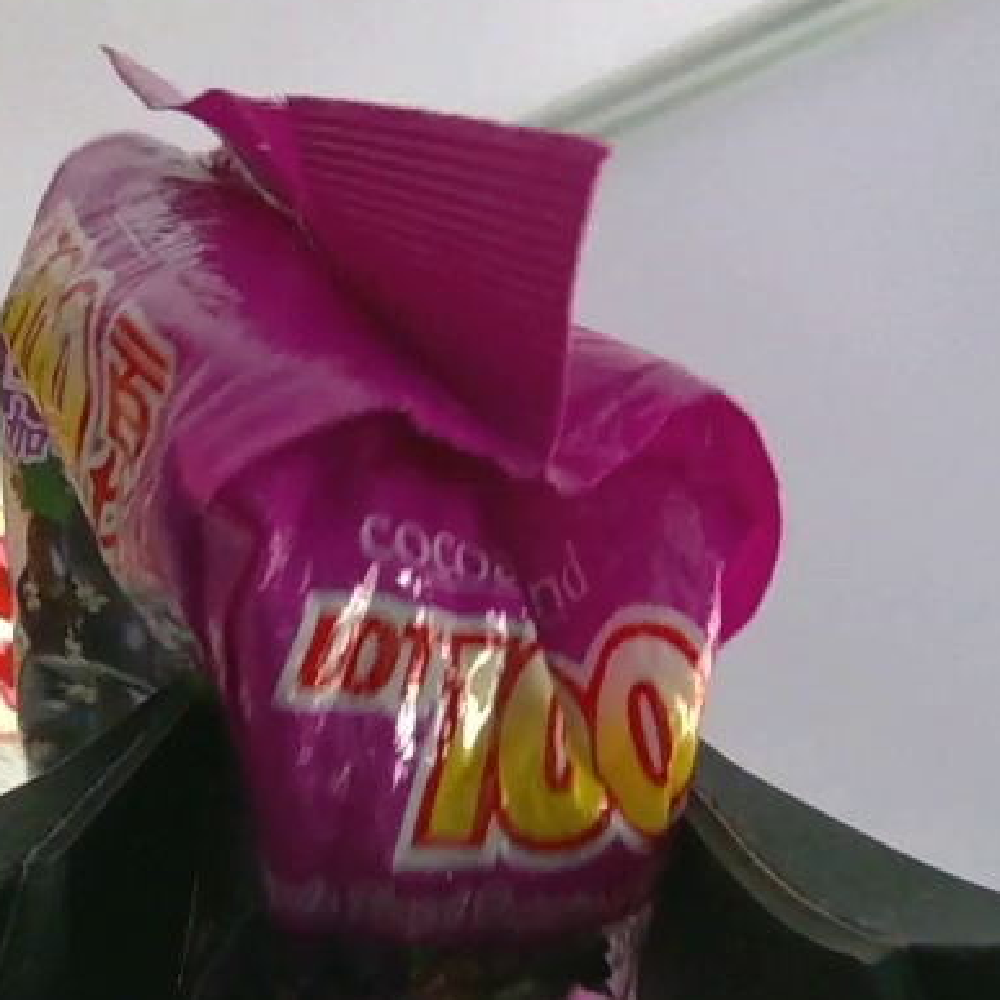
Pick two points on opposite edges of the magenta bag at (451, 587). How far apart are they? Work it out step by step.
Physical span: about 5.5 cm
Edges: (194, 639), (779, 522)
Apparent span = sqrt((779 - 194)^2 + (639 - 522)^2) = 597 px
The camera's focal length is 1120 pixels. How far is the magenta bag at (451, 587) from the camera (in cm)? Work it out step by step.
Depth = focal length * physical span / apparent span = 1120 * 5.5 / 597 = 10.3 cm
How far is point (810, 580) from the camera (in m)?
0.73
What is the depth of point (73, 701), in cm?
14.5
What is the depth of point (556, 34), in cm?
73.2
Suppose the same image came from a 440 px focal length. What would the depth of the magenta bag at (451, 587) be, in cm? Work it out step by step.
Depth = focal length * physical span / apparent span = 440 * 5.5 / 597 = 4.1 cm
